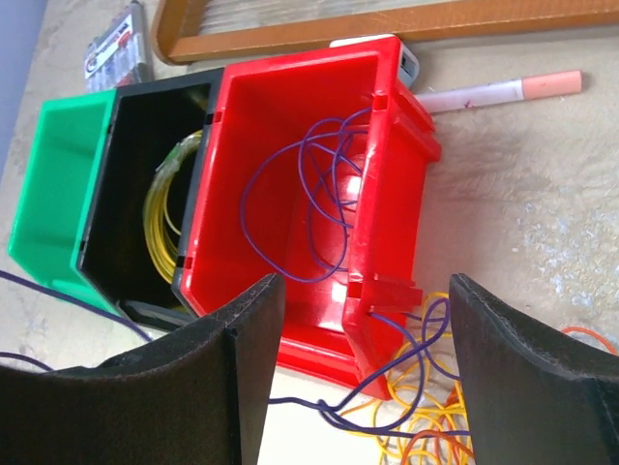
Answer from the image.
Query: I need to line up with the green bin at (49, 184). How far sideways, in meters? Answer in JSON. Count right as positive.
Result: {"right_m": -0.291}
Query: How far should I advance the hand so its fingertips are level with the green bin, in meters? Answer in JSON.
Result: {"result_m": 0.194}
